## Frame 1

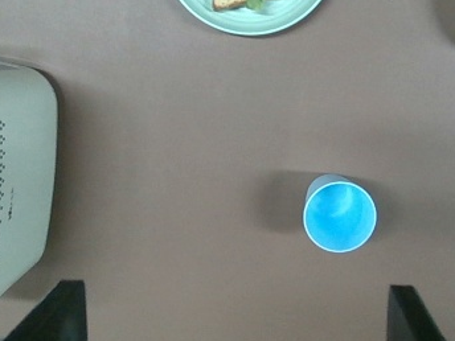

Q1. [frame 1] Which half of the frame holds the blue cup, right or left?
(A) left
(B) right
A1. (B)

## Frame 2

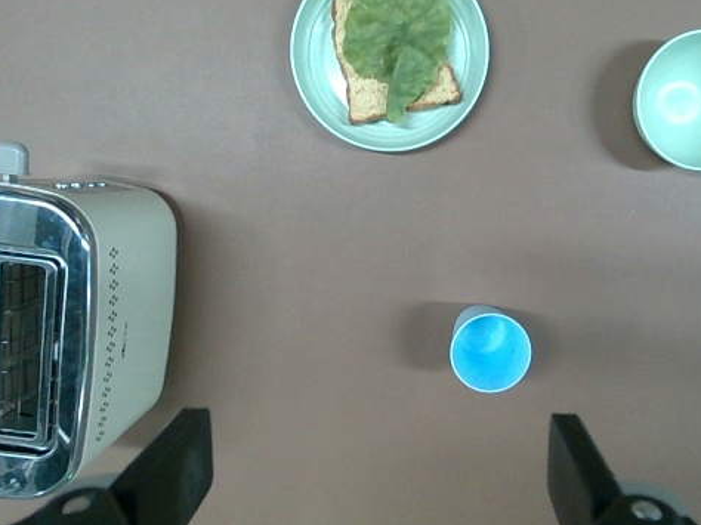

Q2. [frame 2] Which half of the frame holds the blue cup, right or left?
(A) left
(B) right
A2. (B)

